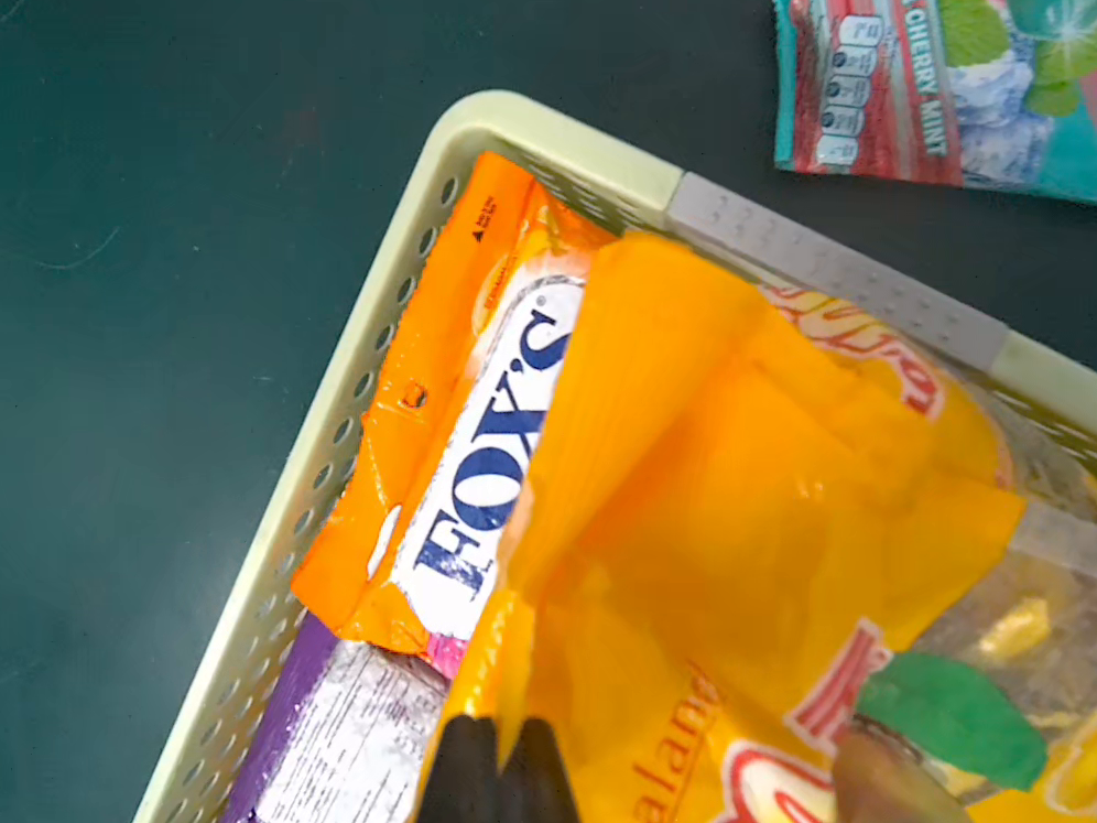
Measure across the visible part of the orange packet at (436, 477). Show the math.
Actual size ≈ 13.3 cm
Opposite edges: (368, 641), (554, 198)
Apparent size = √((554 − 368)² + (641 − 198)²) = 480 px
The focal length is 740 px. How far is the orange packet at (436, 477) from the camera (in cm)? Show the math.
Depth = focal length × actual size ÷ apparent size = 740 × 13.3 ÷ 480 = 20.5 cm
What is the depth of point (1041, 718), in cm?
13.4
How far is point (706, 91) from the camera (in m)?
0.268
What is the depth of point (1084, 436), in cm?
16.6
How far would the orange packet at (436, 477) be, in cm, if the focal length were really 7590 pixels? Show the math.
Depth = focal length × actual size ÷ apparent size = 7590 × 13.3 ÷ 480 = 210.3 cm
